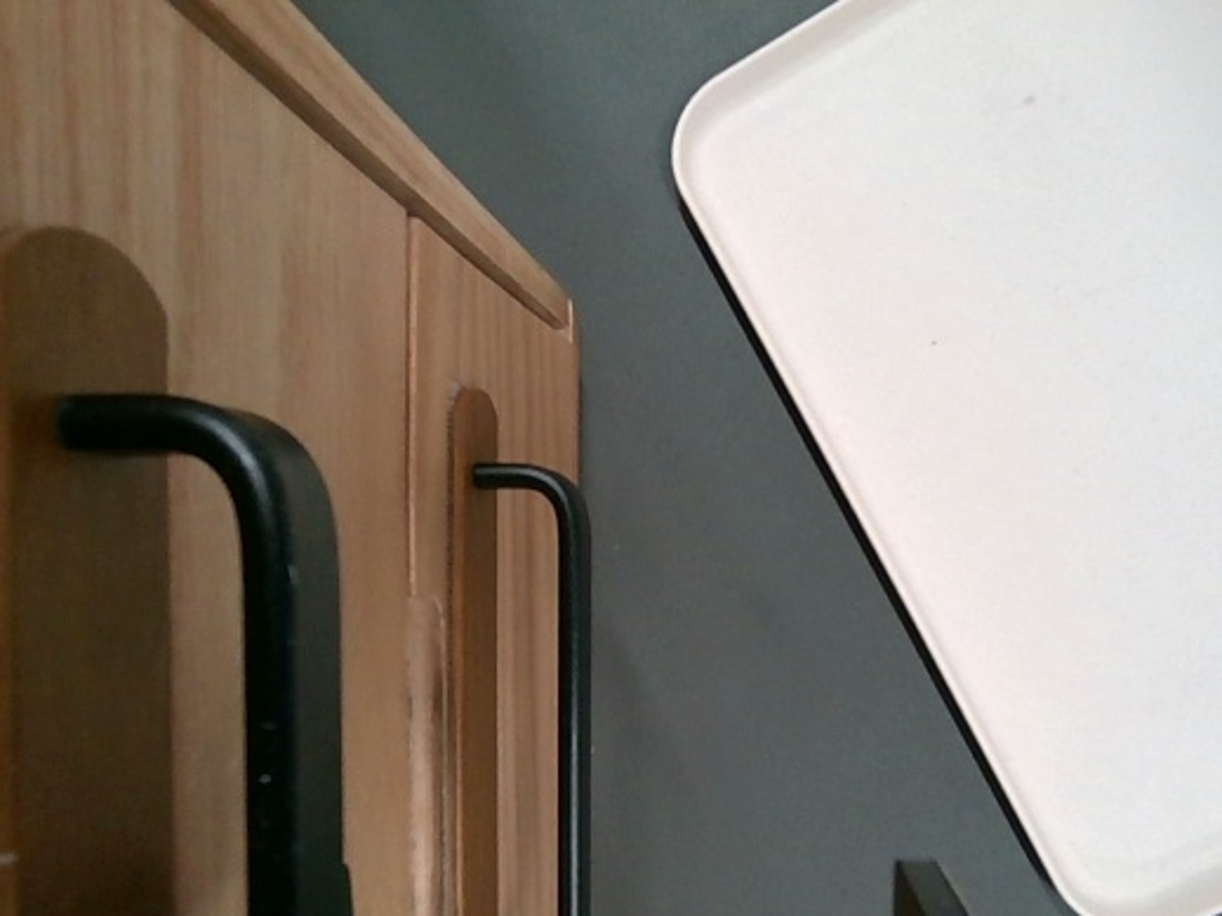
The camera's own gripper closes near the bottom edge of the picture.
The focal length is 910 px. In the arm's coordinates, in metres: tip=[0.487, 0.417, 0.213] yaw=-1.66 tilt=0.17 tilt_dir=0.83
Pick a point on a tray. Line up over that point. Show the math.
Tray: at (1067, 260)
Spot straight below the gripper: (729, 679)
Gap right in the picture ≈ 0.137 m
Gap up in the picture ≈ 0.164 m
Picture right, in the arm's axes = (cos(yaw), sin(yaw)) = (cos(-1.66), sin(-1.66)) = (-0.089, -0.996)
Picture up, in the arm's axes = (-sin(yaw), cos(yaw)) = (0.996, -0.089)
Move = gap right · picture right + gap up · picture up = 0.137 · (-0.089, -0.996) + 0.164 · (0.996, -0.089) = (0.151, -0.151) m
New position = tip + move = (0.487, 0.417) + (0.151, -0.151) = (0.638, 0.266) m
Distance to move = √(0.151² + (-0.151)²) = 0.214 m
Already lined up (within 0.02 m)? 0.214 ≥ 0.02, so no
